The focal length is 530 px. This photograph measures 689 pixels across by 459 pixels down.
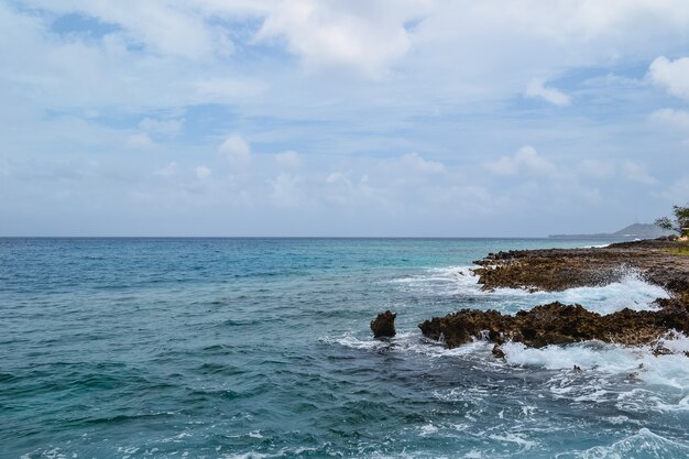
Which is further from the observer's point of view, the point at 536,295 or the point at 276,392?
the point at 536,295

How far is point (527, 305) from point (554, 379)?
14106mm

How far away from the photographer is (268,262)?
7412 cm

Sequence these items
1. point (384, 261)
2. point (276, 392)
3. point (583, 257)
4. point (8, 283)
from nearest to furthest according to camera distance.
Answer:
point (276, 392) → point (8, 283) → point (583, 257) → point (384, 261)

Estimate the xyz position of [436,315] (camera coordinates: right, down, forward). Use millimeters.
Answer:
(4498, 4202, 25922)

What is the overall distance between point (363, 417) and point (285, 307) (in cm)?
1810

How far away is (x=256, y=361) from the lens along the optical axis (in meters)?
17.4

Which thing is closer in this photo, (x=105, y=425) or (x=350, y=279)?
(x=105, y=425)

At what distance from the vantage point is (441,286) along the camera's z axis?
129 ft

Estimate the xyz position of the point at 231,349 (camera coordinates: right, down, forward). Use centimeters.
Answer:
(-408, 434, 1914)

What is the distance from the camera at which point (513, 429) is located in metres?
11.1

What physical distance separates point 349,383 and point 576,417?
18.9 feet

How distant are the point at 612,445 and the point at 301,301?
23725 mm

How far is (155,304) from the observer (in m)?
31.2

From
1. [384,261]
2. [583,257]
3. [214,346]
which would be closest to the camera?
[214,346]

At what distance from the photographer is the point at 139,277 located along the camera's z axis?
48.4 metres

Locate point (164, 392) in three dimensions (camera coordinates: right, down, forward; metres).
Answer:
(-4.78, 4.33, 14.08)

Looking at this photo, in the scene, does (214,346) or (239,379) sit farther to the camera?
(214,346)

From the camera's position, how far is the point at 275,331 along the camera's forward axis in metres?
22.6

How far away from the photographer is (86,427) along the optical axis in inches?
459

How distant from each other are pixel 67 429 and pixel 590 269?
116 ft

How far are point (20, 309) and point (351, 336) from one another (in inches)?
768

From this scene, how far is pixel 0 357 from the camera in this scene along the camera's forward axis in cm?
1811
